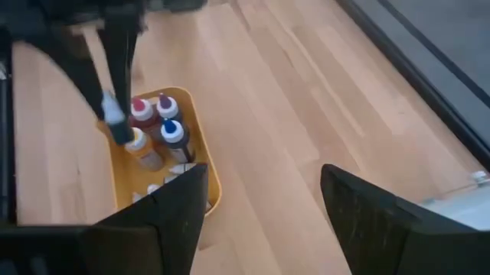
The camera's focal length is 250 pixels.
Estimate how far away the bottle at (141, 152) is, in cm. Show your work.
Real size ≈ 3.1 cm
Opposite edges: (136, 158), (152, 143)
Size in the image = √((152 − 136)² + (158 − 143)²) = 22 px
Distance = focal length × real size ÷ size in the image = 250 × 3.1 ÷ 22 = 35.2 cm
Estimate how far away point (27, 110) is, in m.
0.46
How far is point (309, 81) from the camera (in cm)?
48.8
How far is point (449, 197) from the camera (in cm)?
28.8
